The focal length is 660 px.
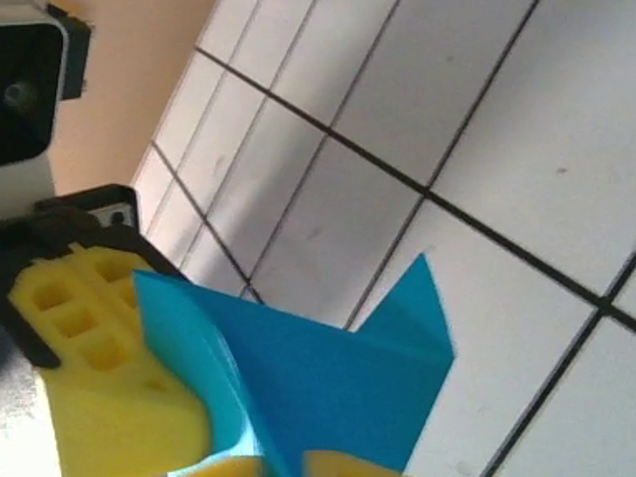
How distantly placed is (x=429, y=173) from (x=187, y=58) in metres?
0.41

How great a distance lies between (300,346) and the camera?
0.12 meters

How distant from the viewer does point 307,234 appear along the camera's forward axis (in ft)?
1.16

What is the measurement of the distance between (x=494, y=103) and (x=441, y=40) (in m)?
0.06

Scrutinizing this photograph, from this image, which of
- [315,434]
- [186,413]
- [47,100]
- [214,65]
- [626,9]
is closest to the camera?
[315,434]

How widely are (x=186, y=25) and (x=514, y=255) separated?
52.4cm

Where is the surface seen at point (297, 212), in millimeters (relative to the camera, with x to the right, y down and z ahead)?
(-12, -14, 368)

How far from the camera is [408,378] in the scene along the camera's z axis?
0.12 m

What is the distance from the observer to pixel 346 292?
30.7 cm

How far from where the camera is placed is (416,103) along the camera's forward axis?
1.022 feet

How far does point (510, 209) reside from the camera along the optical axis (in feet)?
0.80

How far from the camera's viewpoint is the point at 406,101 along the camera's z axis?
1.044 ft

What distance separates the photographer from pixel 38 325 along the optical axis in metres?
0.15

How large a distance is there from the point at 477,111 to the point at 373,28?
11.4 cm

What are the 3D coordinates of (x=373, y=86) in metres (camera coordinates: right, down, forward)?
(0.028, -0.079, 0.345)

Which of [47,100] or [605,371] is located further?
[605,371]

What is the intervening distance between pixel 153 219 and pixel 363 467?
0.51 metres

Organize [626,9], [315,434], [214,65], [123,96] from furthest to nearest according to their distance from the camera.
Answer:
1. [123,96]
2. [214,65]
3. [626,9]
4. [315,434]

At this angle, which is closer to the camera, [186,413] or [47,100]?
[186,413]

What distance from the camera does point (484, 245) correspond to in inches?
9.80

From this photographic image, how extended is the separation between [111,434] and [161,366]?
1.8cm

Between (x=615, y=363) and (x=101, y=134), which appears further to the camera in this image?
(x=101, y=134)

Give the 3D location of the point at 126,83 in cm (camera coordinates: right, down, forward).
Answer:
(-19.8, -16.0, 66.5)
